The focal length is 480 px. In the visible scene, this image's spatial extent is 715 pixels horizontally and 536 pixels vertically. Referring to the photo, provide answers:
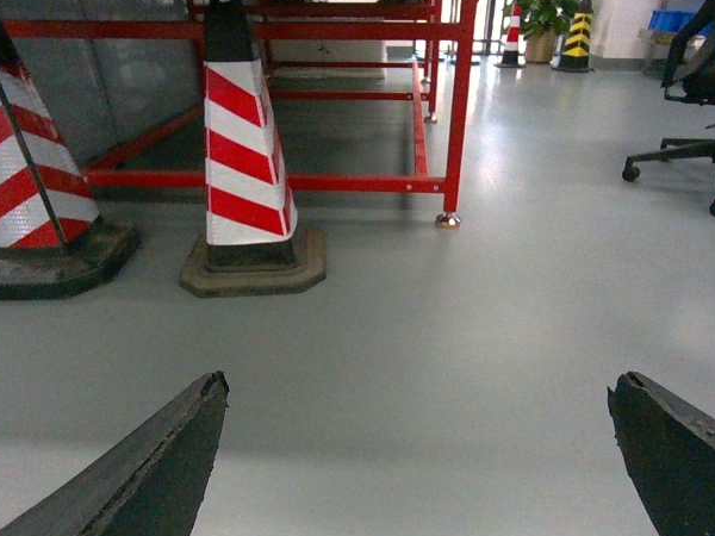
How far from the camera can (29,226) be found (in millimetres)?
1164

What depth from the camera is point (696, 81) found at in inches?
61.70

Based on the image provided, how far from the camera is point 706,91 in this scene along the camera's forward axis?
1.557 meters

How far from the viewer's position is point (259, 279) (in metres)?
1.187

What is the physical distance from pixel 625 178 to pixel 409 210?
94.5cm

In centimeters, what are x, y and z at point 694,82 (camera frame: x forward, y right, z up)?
(157.5, 113.4, 62.6)

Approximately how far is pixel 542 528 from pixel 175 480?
0.734 metres

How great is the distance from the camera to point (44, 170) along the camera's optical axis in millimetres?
1148

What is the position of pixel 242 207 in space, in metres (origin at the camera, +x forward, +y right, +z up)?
(1.162, -0.277, 0.145)

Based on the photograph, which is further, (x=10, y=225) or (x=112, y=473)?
(x=10, y=225)

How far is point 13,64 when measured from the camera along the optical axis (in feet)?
3.568

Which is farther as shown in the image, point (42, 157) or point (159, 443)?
point (42, 157)

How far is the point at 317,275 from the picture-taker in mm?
1211

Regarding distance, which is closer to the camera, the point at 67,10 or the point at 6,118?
the point at 6,118

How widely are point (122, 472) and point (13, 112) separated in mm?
1290

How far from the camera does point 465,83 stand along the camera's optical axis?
128.8cm

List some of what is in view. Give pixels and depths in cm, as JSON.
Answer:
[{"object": "office chair", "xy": [706, 89], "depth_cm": 155.4}]

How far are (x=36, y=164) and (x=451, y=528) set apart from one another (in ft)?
3.808
